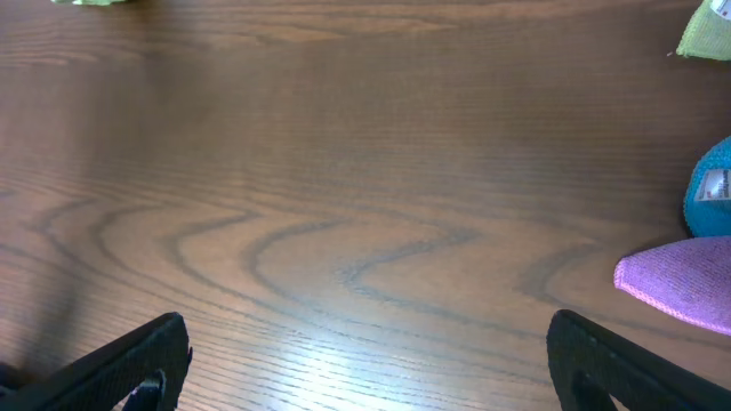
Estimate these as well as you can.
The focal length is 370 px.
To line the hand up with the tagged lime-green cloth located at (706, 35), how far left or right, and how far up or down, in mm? right: 225; up: 71
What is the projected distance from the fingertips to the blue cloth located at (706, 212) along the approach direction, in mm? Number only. 136
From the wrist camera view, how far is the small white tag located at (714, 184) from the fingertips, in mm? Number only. 260
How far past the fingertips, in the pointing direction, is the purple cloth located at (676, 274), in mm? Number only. 111
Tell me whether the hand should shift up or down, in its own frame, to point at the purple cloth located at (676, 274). down
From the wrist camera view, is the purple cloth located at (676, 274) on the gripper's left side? no
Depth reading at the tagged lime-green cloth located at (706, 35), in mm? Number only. 242
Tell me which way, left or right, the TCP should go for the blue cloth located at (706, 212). right
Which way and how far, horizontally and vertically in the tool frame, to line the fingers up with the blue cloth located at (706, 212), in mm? right: 214; down: 29
